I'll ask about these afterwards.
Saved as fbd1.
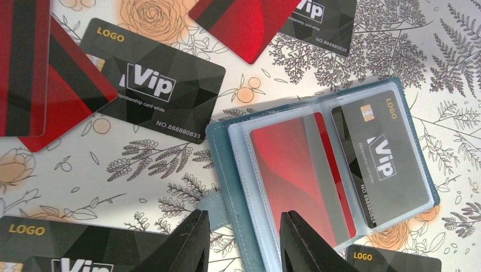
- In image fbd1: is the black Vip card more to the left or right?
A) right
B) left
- B) left
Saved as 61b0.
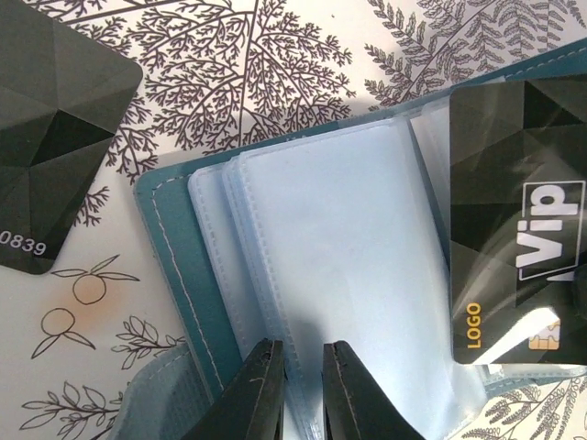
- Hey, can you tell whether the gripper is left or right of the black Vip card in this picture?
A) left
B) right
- A) left
